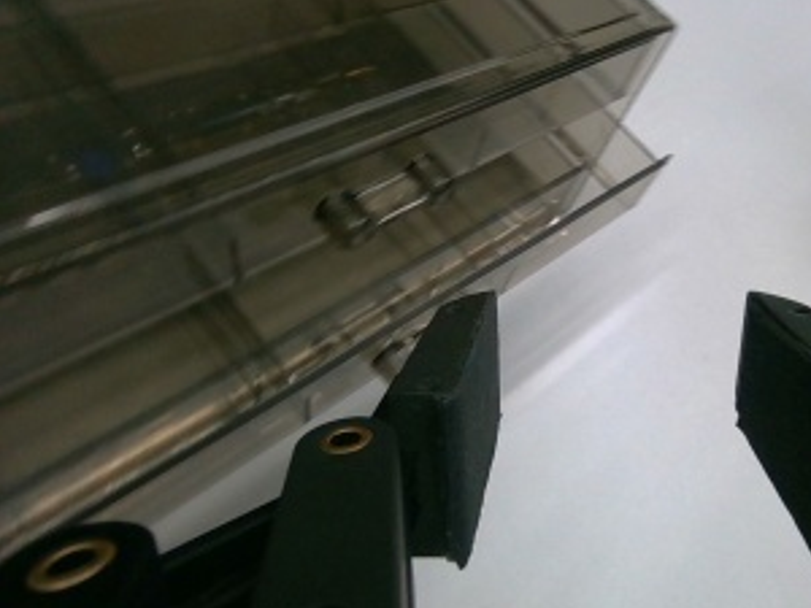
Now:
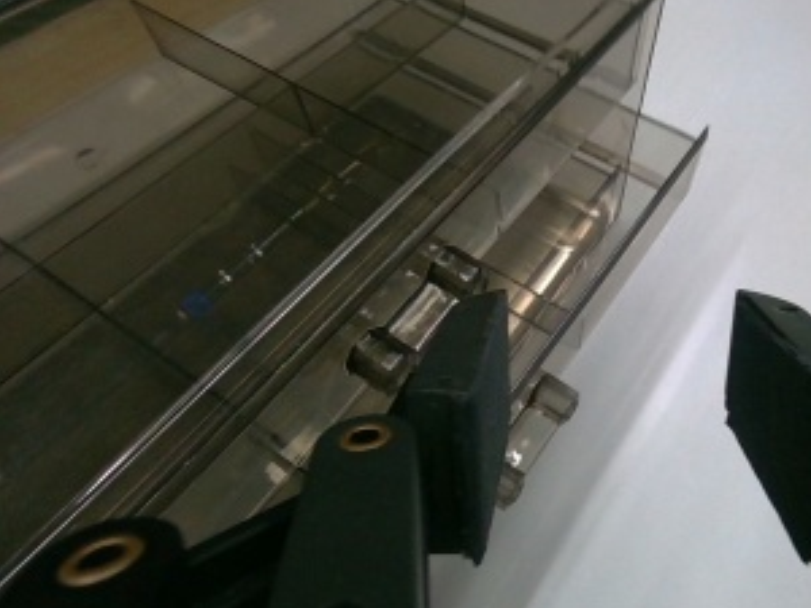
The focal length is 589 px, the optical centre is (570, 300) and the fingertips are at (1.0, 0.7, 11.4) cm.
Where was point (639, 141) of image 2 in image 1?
[610, 147]
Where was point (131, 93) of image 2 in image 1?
out of view
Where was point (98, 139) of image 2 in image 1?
out of view
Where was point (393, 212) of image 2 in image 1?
[388, 104]
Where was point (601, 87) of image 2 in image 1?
[593, 87]
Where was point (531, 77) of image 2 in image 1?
[534, 52]
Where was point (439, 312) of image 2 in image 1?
[407, 199]
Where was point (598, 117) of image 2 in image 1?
[582, 112]
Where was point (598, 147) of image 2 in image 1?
[572, 139]
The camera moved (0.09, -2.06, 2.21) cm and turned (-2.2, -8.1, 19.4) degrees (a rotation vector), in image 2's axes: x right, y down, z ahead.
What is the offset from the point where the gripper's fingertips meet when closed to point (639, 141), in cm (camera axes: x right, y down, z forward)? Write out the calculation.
Match in image 1: (610, 147)
Lens distortion: small
Without the rotation = (610, 147) rotated by (2.2, 8.1, -19.4) degrees = (635, 102)
Parallax in y = 102 − 141 = -39 px
Pixels from centre = 102 − 300 = -198 px
Depth = (focal length × move down − pixels from centre × move ahead) ÷ parallax = (589 × (-2.06) − (-198) × 2.21) ÷ (-39) = (-1213.34 − (-437.58)) ÷ (-39) = -775.76 ÷ (-39) = 19.9 cm
Right of the camera = (x − centre x) × depth ÷ focal length = (639 − 570) × 19.9 ÷ 589 = 2.3 cm
Down from the camera = (y − centre y) × depth ÷ focal length = (141 − 300) × 19.9 ÷ 589 = -5.4 cm
Offset = (right, down, depth) − fingertips = (2.3, -5.4, 19.9) − (1.0, 0.7, 11.4) = (1.3, -6.1, 8.5) cm
Would the fingertips close on that exact spot? no
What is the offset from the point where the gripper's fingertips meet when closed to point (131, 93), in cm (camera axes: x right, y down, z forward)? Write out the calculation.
Match in image 1: out of view, so can't triangulate
Depth ≈ 17.5 cm
Right of the camera ≈ -13.2 cm
Down from the camera ≈ -6.2 cm
Offset = (right, down, depth) − fingertips = (-13.2, -6.2, 17.5) − (1.0, 0.7, 11.4) = (-14.2, -6.9, 6.1) cm
Would the fingertips close on that exact spot? no
